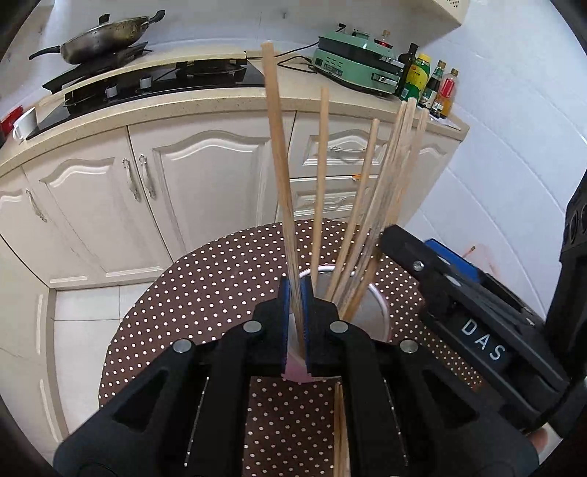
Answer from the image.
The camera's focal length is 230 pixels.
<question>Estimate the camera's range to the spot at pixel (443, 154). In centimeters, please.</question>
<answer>The spot at pixel (443, 154) sits about 79.4 cm away.</answer>
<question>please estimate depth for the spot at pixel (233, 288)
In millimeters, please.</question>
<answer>Estimated at 241 mm.</answer>
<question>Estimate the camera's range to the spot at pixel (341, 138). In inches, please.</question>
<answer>It's about 23.3 in away.</answer>
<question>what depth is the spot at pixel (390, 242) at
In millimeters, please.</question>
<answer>Approximately 110 mm.</answer>
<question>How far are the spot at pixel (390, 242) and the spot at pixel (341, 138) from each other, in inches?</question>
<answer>~21.7 in</answer>
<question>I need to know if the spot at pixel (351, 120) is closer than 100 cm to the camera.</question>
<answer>yep</answer>
